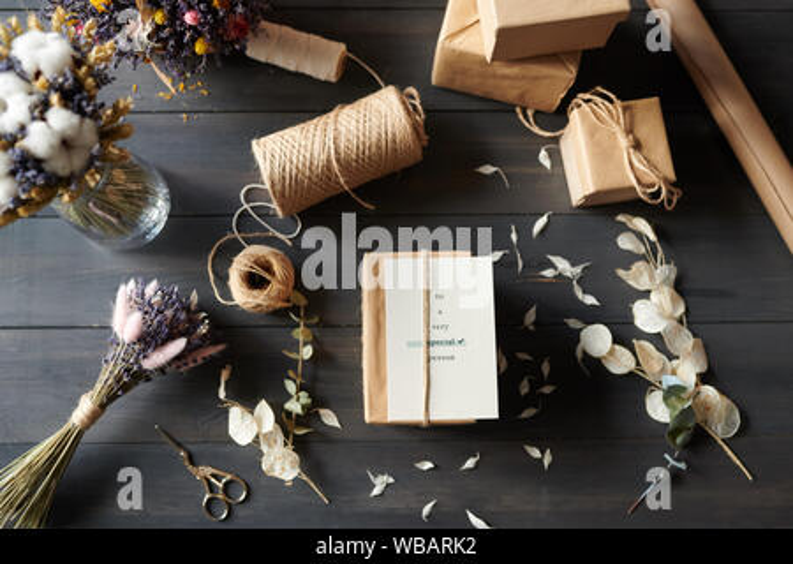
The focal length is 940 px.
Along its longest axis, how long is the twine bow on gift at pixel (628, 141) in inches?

6.4 inches.

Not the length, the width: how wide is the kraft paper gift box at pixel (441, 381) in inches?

4.5 inches.

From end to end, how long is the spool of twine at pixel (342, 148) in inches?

5.8 inches.

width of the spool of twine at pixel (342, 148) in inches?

3.4 inches.

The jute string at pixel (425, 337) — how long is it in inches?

5.6 inches.

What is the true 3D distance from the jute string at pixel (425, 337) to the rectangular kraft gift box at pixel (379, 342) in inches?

1.5 inches.

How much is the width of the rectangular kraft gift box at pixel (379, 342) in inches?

4.4 inches.

